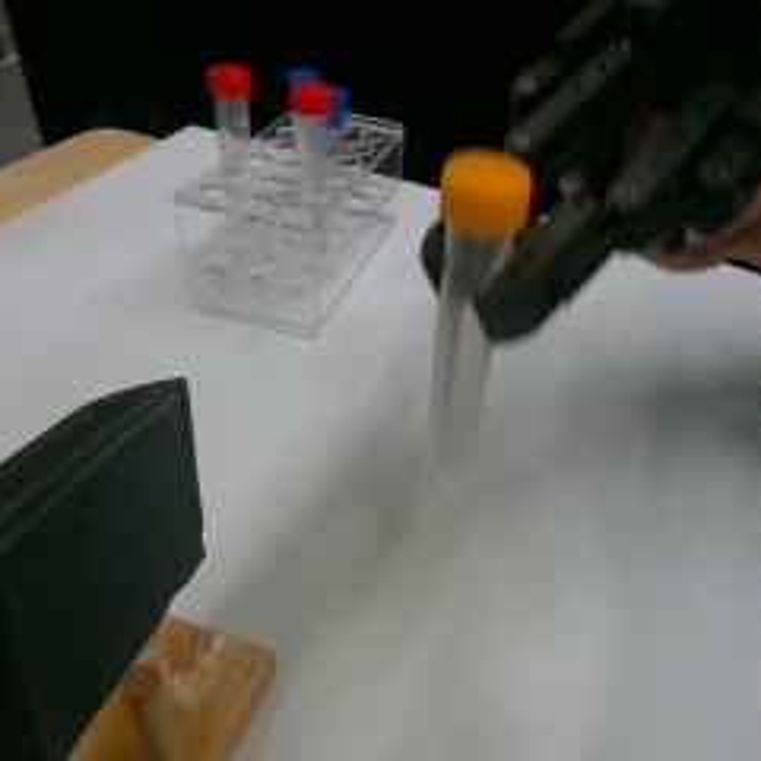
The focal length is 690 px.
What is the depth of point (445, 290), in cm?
18.2
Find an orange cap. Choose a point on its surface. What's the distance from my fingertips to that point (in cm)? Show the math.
Where the fingertips would meet: pixel (524, 427), depth: about 11.4 cm
Orange cap: pixel (486, 175), depth: about 15.8 cm
Forward = object depth - fingertip depth = 15.8 - 11.4 = 4.4 cm
Right of the fingertips: about -0.5 cm
Down from the fingertips: about -5.5 cm
Total distance = sqrt(forward^2 + right^2 + down^2) = sqrt(4.4^2 + (-0.5)^2 + (-5.5)^2) = 7.1 cm
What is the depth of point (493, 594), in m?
0.28
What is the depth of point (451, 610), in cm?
27.8
